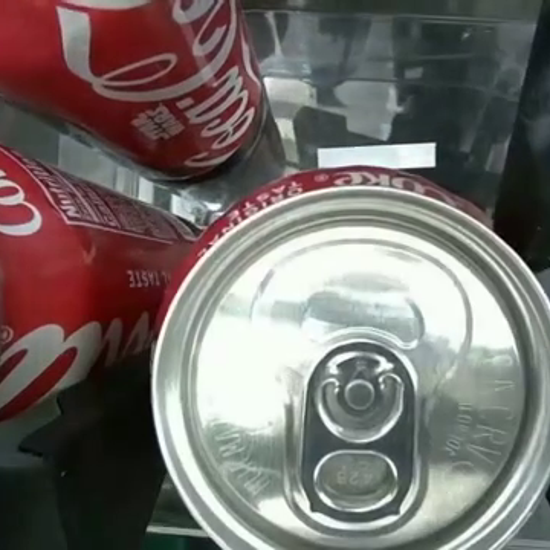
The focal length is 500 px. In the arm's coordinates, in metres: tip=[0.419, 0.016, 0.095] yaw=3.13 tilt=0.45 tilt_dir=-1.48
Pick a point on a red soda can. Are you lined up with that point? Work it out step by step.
Red soda can: pixel (361, 399)
Spot straight below the gripper: (350, 366)
Error right in the picture ≈ 0.000 m
Error up in the picture ≈ -0.002 m
Picture right, in the arm's axes = (cos(yaw), sin(yaw)) = (cos(3.13), sin(3.13)) = (-1.000, 0.012)
Picture up, in the arm's axes = (-sin(yaw), cos(yaw)) = (-0.012, -1.000)
Move = error right × picture right + error up × picture up = 0.000 × (-1.000, 0.012) + (-0.002) × (-0.012, -1.000) = (0.000, 0.002) m
Target = tip + move = (0.419, 0.016) + (0.000, 0.002) = (0.419, 0.018) m
Distance to move = √(0.000² + 0.002²) = 0.002 m
Lined up (within 0.02 m)? 0.002 < 0.02, so yes
